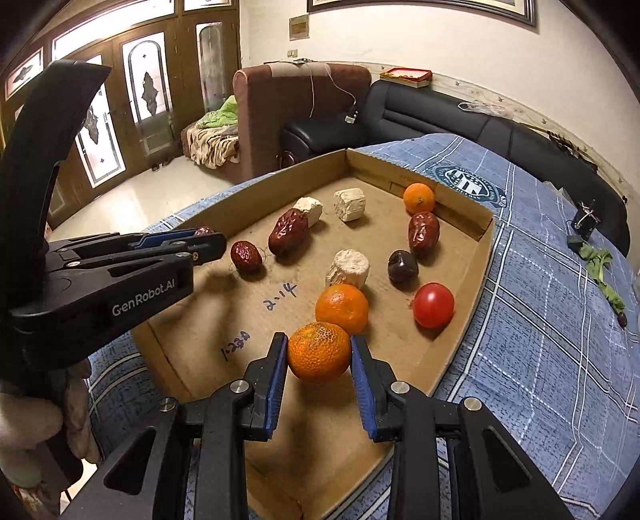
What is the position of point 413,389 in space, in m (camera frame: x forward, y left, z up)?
(0.075, -0.034, -0.040)

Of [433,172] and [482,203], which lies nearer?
[482,203]

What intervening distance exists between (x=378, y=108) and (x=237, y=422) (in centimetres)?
166.6

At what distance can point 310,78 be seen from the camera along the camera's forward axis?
111.7cm

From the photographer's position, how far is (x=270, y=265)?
0.633 feet

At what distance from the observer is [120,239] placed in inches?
4.85

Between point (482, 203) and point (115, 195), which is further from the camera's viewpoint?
point (115, 195)

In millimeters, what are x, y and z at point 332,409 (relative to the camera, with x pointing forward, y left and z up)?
(124, -9, -75)

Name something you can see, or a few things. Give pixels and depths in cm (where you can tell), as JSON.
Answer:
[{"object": "cloth-covered table", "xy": [540, 320]}, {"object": "shallow cardboard tray", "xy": [445, 345], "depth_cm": 12.4}, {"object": "small black clip", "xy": [585, 219]}, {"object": "red tomato", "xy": [434, 305], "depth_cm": 14.5}, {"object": "dark plum", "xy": [403, 266], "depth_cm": 17.3}]

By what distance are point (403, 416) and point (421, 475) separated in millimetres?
26

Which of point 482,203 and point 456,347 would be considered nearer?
point 456,347

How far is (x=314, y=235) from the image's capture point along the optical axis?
8.57 inches

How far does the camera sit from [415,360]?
144 millimetres

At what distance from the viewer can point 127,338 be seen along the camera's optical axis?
0.137 meters

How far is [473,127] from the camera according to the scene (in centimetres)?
90.2

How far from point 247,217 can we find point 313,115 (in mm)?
1454

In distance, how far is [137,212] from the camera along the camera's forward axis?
5.535ft

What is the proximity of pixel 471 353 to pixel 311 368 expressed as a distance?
12.4cm
